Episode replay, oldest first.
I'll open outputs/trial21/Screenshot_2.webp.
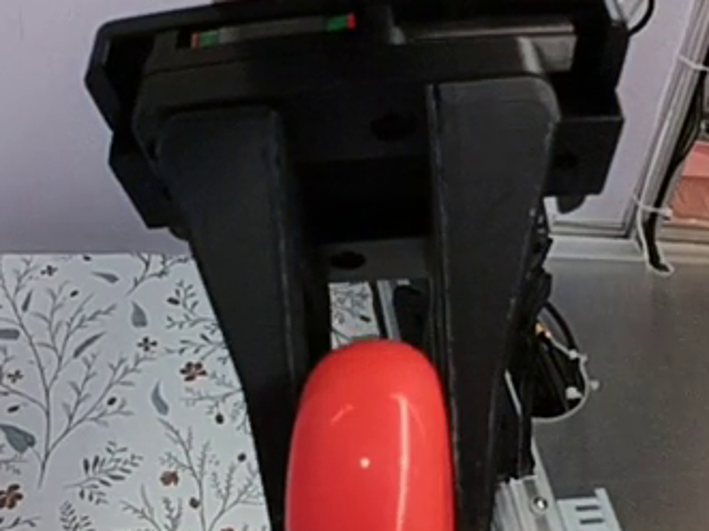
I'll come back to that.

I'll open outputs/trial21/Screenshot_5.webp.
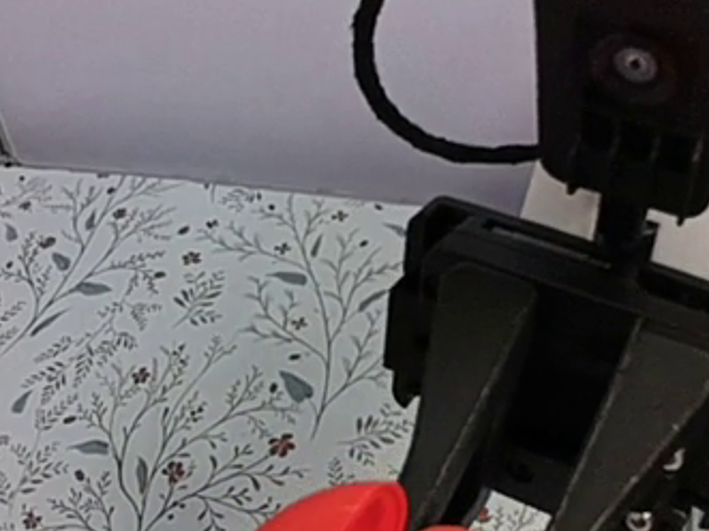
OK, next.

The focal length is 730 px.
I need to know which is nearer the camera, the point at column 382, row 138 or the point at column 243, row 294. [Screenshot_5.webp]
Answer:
the point at column 243, row 294
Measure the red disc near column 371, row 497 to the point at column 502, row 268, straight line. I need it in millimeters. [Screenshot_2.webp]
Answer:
41 mm
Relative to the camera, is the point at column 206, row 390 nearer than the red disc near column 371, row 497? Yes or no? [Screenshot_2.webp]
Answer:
no
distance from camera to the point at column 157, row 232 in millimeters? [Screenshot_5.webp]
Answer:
644 mm
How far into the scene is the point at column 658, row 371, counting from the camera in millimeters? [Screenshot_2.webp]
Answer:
566 mm
